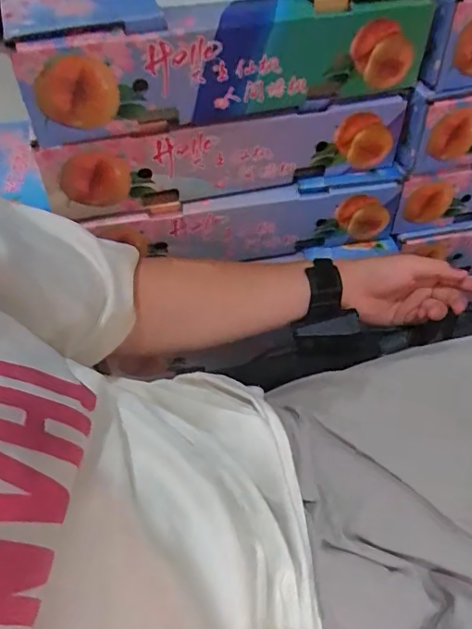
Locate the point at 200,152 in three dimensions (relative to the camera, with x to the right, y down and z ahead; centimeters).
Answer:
(-3.8, -17.8, 57.4)

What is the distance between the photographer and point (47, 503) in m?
0.25

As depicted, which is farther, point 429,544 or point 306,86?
point 306,86

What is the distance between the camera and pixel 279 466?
403 millimetres

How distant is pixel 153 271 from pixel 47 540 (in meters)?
0.32

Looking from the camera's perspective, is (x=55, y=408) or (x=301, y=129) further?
(x=301, y=129)

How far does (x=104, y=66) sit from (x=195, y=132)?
113 mm

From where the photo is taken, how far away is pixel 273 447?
412 mm

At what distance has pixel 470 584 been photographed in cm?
37.9

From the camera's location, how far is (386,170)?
0.64 metres

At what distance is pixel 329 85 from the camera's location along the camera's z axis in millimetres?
561

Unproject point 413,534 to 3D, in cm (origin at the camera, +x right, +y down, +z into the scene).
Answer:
(13.4, 16.6, 38.3)

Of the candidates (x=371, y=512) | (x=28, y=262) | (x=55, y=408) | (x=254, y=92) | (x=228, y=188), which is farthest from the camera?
(x=228, y=188)

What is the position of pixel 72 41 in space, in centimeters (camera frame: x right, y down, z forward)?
(-14.0, -23.6, 46.1)

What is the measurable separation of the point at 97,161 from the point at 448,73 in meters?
0.40

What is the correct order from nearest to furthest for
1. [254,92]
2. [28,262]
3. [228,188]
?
[28,262], [254,92], [228,188]

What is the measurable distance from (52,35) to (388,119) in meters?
0.37

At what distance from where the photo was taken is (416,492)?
1.318 feet

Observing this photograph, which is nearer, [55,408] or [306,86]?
[55,408]

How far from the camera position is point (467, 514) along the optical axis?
0.39 metres

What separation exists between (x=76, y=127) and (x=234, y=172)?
179 millimetres

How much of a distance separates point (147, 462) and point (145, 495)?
0.084 ft

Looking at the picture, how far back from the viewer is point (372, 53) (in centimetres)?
55.6
